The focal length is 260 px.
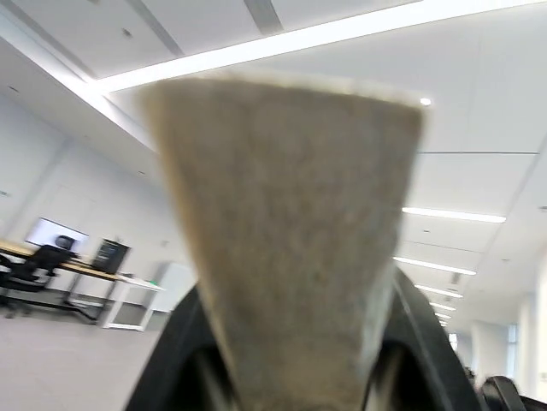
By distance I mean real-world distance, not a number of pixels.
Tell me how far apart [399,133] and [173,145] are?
37 millimetres

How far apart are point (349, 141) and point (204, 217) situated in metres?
0.03

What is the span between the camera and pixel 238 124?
4.0 cm

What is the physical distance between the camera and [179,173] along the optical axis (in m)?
0.04

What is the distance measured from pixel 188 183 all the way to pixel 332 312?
0.122 feet

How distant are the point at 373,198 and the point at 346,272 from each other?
0.01m

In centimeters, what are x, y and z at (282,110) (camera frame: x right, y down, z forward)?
(0.0, -1.7, 4.0)

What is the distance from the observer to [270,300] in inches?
2.02

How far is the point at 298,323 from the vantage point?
54 mm

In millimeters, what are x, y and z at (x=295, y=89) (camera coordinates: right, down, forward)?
(2, -19, 39)

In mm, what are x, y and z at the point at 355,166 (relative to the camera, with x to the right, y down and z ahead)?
(12, -9, 43)

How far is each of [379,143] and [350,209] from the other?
12 millimetres

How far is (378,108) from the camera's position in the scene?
0.134 ft

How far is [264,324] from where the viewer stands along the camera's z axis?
0.05 metres

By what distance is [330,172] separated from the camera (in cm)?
4.3

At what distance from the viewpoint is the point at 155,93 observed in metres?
0.04

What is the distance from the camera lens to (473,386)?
0.05m
